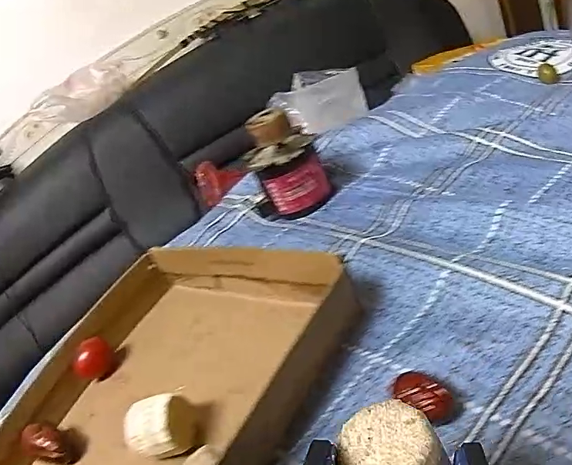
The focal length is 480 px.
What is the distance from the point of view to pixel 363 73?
120.1cm

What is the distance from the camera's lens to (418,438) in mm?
101

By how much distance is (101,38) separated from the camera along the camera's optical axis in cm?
123.6

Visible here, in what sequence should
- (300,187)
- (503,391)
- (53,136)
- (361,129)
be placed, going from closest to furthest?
(503,391) < (300,187) < (361,129) < (53,136)

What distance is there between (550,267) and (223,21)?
1.272 m

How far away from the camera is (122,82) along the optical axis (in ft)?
3.961

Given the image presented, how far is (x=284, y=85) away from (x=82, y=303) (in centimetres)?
73.8

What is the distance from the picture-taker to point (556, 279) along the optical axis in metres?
0.217

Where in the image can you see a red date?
(423,394)

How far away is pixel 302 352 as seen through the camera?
0.226 metres

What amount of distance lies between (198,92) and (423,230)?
976mm

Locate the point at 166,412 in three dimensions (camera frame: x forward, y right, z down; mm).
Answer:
(229, -65, 89)

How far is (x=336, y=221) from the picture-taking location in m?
0.367

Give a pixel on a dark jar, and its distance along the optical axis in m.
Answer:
(292, 180), 0.386 m

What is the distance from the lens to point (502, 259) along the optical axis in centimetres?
25.6

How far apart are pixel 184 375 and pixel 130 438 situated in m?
0.069

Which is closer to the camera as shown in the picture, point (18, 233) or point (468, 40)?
point (18, 233)

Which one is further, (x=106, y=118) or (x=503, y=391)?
(x=106, y=118)

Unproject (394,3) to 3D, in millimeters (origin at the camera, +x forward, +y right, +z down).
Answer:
(1201, 261, -653)
